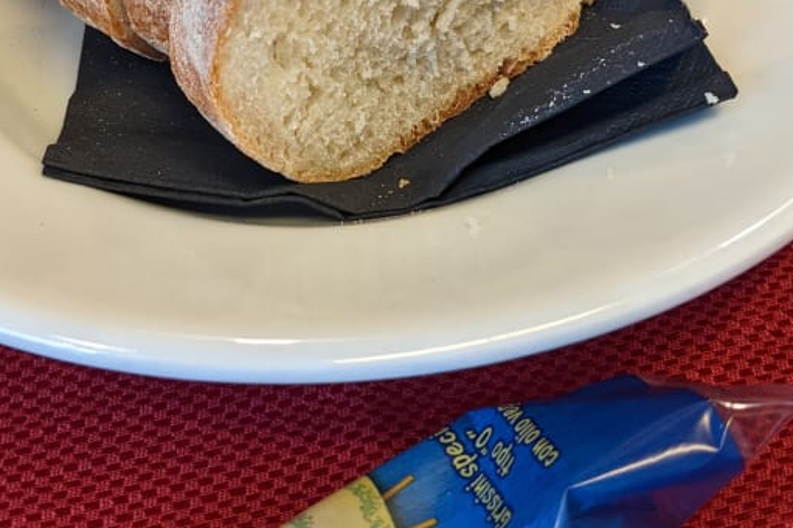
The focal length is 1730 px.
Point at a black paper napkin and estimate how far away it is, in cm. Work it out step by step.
Pixel: (457, 157)
Edge pixels: (53, 177), (709, 53)
Size in the image = sqrt((709 - 53)^2 + (177 - 53)^2) = 668 px
True size ≈ 13.9 cm
Depth = focal length * true size / size in the image = 1730 * 13.9 / 668 = 36.0 cm
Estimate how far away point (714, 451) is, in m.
0.312
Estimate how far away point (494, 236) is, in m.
0.330
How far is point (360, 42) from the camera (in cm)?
37.3
